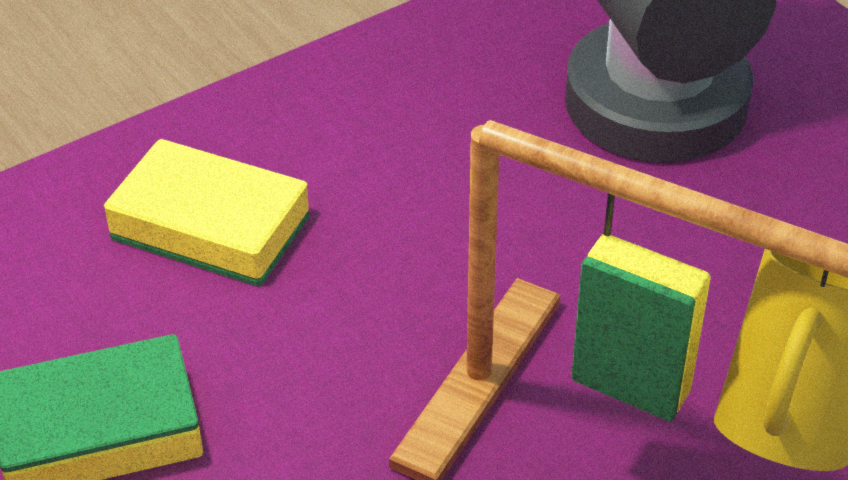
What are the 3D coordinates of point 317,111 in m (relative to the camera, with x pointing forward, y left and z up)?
(1.113, 0.075, 0.090)

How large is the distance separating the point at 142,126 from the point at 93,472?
307 millimetres

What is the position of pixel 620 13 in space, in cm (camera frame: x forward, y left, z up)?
(100.7, -12.5, 14.4)

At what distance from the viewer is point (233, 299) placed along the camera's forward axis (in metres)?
0.984

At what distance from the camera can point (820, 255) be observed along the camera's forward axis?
0.730 m

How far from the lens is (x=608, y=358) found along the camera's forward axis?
822 mm

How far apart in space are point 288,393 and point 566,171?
24.8cm

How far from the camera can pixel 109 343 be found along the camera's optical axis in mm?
959

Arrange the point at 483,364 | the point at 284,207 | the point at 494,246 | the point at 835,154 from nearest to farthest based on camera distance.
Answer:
the point at 494,246 < the point at 483,364 < the point at 284,207 < the point at 835,154

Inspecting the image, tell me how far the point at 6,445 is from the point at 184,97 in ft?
1.123

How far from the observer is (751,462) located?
89.2 centimetres

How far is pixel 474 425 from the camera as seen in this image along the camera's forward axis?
902mm

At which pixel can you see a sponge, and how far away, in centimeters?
(98, 413), 88.0 centimeters

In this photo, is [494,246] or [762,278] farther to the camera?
[494,246]

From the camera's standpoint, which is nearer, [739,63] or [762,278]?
[762,278]

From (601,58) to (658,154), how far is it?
3.32 inches

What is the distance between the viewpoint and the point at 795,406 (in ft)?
2.512

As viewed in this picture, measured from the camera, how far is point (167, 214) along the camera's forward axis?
39.11 inches
